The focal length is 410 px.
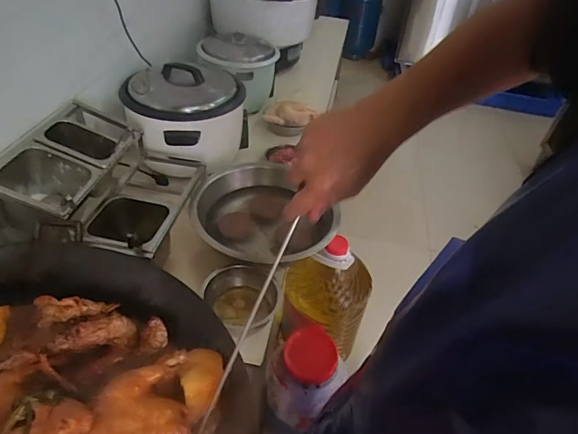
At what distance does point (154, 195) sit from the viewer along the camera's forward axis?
1.214 m

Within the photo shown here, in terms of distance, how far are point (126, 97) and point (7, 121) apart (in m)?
0.413

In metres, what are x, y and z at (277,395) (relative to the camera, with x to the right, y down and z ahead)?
(-0.032, 0.494, 1.131)

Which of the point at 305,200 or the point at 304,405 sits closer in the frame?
the point at 305,200

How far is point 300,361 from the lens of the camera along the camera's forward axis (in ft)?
3.451

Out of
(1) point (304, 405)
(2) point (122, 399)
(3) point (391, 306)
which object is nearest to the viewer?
(2) point (122, 399)

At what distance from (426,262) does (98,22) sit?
181.0 centimetres

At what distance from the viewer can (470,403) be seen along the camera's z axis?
0.256 m

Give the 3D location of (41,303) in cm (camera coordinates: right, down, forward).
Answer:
(-38.4, 13.3, 63.1)

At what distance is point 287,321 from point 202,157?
597mm

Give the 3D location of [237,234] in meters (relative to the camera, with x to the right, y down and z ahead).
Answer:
(-0.140, 0.047, 1.109)

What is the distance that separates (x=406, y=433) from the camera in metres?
0.317

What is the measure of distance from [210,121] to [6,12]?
566 millimetres

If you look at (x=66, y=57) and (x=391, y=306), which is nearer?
(x=66, y=57)

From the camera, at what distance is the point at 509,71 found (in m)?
0.404

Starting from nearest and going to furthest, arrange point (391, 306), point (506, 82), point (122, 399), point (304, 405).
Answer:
point (506, 82) → point (122, 399) → point (304, 405) → point (391, 306)

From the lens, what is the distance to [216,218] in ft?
3.664

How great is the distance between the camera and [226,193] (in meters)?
1.192

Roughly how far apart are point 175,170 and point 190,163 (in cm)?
15.2

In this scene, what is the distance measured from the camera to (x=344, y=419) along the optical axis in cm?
52.1

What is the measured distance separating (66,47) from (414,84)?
118.5 centimetres

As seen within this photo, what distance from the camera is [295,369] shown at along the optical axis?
1.040 metres

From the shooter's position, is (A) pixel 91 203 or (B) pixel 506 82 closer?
(B) pixel 506 82
